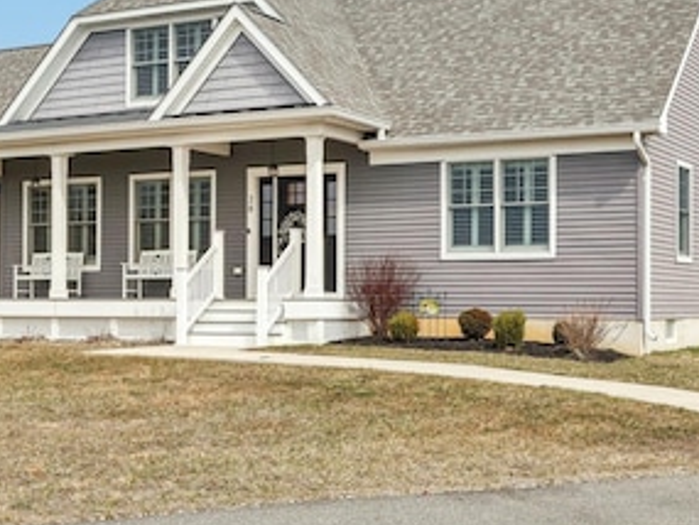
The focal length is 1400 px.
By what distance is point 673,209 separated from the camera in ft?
79.7

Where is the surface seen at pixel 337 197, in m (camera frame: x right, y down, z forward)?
(-0.22, -1.18, 25.43)

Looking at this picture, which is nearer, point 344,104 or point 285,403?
point 285,403

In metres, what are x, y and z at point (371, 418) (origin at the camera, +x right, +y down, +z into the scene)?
(0.23, 1.61, 14.69)

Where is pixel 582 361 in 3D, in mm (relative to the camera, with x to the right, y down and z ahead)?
(3440, 1459, 20874)

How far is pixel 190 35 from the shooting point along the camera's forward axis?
26467 millimetres

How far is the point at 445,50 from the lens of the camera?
26.5 meters

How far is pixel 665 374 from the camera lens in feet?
62.9

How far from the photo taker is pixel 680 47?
23.9 metres

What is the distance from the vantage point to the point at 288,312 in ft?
76.2

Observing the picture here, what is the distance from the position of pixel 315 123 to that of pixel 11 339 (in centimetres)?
743

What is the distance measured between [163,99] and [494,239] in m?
6.53

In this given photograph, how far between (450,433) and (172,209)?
470 inches

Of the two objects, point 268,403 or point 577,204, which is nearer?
point 268,403

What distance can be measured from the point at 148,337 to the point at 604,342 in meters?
7.93

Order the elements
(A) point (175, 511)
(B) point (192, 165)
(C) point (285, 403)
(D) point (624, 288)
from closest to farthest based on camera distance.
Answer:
(A) point (175, 511), (C) point (285, 403), (D) point (624, 288), (B) point (192, 165)

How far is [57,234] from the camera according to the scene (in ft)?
85.7

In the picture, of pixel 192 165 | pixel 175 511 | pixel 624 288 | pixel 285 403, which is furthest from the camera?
pixel 192 165

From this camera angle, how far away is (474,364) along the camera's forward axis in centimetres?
1973

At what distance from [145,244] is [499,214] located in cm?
788

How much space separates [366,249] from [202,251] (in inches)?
153

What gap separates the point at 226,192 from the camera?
2702 centimetres

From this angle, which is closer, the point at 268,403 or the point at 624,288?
the point at 268,403
